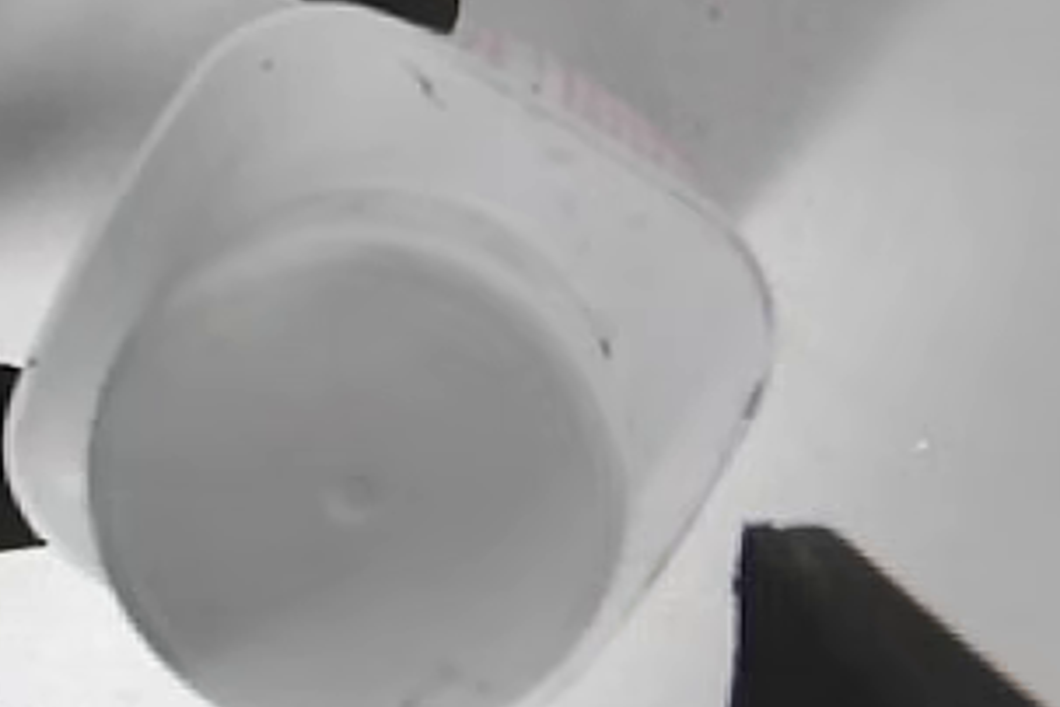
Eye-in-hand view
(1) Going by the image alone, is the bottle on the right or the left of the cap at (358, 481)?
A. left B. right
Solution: B
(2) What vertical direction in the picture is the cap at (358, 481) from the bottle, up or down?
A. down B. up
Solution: A
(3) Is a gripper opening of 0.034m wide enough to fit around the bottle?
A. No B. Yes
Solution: A
